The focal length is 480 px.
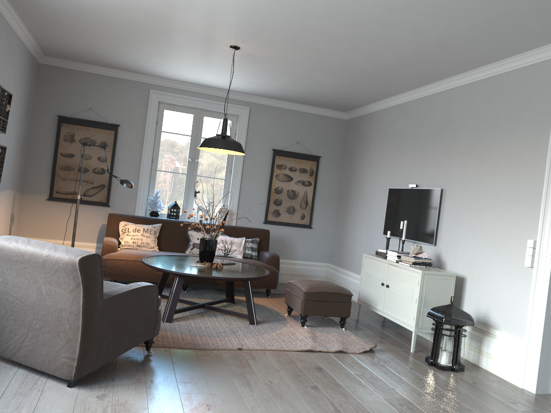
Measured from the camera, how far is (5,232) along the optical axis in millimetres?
5606

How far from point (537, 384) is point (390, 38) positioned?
303 centimetres

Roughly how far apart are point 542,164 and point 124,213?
511 cm

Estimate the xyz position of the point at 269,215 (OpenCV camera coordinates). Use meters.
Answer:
(-0.09, 0.18, 7.22)

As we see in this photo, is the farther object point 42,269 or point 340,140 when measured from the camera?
point 340,140

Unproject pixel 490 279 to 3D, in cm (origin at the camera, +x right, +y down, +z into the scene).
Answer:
(191, 68, 425)

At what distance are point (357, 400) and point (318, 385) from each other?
0.97 ft

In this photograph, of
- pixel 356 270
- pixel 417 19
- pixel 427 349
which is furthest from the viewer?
pixel 356 270

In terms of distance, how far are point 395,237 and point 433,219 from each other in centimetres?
81

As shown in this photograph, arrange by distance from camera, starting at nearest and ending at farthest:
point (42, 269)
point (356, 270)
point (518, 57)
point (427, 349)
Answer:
point (42, 269) → point (518, 57) → point (427, 349) → point (356, 270)

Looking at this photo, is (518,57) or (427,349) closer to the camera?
(518,57)

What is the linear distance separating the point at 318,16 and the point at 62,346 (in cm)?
302

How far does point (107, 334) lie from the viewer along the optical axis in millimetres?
2938

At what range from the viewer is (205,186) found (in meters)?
6.99

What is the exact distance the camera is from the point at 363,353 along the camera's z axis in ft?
13.7

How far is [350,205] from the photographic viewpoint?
7.11 metres

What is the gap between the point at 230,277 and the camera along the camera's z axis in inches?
169

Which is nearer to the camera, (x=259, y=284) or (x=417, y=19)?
(x=417, y=19)

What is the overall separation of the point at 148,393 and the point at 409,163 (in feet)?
13.3

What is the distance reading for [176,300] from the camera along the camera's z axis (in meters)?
4.38

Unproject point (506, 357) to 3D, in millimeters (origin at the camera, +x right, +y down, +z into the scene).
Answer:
(1895, 1266, 3921)

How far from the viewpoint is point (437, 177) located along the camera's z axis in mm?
5148

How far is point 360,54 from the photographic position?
461cm
